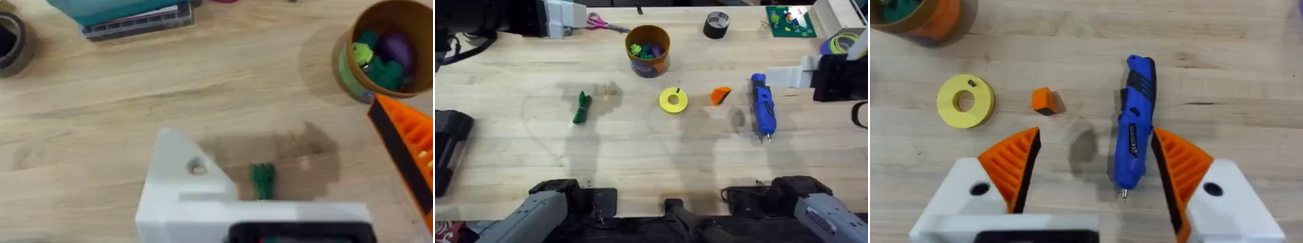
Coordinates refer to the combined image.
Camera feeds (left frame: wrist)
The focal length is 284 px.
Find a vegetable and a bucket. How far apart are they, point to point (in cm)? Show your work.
Vegetable: pixel (262, 180), depth ≈ 43.9 cm
Bucket: pixel (397, 48), depth ≈ 45.7 cm
Offset in the image plane ≈ 30.1 cm
Depth offset = 45.7 - 43.9 = 1.8 cm
Distance = sqrt(offset in the image plane^2 + depth offset^2) = sqrt(30.1^2 + 1.8^2) = 30.2 cm
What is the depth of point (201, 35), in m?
0.537
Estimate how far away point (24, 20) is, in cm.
56.7
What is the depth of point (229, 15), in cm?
54.7
